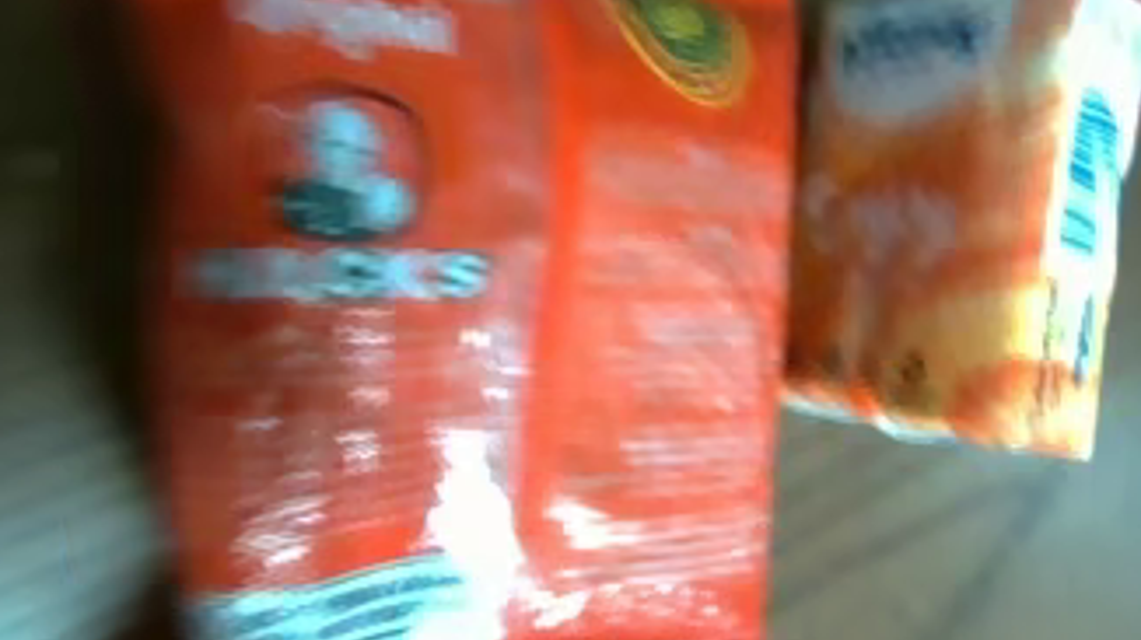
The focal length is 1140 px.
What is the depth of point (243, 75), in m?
0.121
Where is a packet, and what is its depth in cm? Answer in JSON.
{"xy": [985, 71], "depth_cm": 17.5}
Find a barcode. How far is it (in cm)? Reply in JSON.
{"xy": [1093, 155], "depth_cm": 17.0}
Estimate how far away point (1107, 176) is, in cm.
17.3
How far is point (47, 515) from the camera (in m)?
0.142
